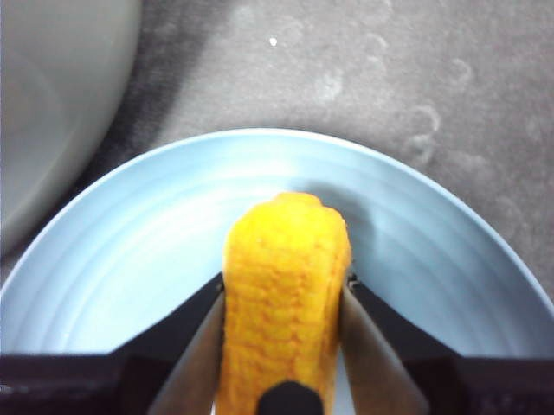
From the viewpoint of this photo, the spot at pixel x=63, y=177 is 150 millimeters away.
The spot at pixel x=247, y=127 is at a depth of 166 millimeters.
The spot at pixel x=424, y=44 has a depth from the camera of 157 millimeters.
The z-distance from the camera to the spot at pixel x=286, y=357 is 101 millimeters.
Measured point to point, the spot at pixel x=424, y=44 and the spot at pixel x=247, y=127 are 79 millimeters apart.
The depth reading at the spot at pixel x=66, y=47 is 144 millimeters.
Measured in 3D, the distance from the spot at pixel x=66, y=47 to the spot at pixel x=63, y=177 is 48 millimeters.
